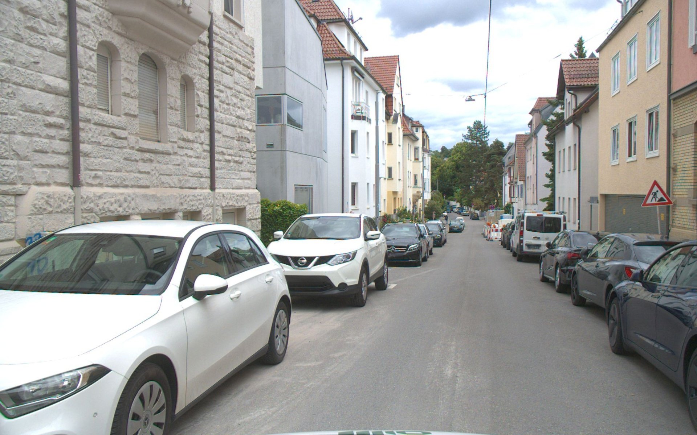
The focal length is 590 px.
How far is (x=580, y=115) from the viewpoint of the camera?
3081cm

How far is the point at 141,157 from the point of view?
10287 mm

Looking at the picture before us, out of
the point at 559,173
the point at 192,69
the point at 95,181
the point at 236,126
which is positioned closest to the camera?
the point at 95,181

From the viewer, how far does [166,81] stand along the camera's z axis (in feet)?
37.0

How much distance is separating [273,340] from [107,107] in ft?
19.4

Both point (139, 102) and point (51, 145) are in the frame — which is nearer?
point (51, 145)

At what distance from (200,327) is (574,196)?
106 ft

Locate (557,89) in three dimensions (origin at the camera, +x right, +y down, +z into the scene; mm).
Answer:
(12535, -7339, 36245)

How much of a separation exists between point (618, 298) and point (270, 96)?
17202 mm

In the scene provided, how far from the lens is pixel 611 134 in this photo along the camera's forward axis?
24.7m

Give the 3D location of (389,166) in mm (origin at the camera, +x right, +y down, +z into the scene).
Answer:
(3407, -4383, 56351)

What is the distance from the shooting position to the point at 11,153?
7392 mm

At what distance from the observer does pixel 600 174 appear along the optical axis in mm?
27126

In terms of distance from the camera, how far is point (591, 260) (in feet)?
35.5

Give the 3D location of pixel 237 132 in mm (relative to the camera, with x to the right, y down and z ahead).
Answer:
(-2872, -1932, 14471)

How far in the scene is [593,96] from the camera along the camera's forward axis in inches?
1190

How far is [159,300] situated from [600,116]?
26.9 metres

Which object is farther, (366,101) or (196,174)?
(366,101)

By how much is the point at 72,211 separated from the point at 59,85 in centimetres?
171

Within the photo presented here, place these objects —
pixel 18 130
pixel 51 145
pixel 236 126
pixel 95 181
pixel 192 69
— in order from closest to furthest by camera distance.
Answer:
pixel 18 130, pixel 51 145, pixel 95 181, pixel 192 69, pixel 236 126

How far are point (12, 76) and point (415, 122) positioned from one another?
68637 mm

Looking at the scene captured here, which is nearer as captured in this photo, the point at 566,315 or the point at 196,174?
the point at 566,315

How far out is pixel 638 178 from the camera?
68.3 feet
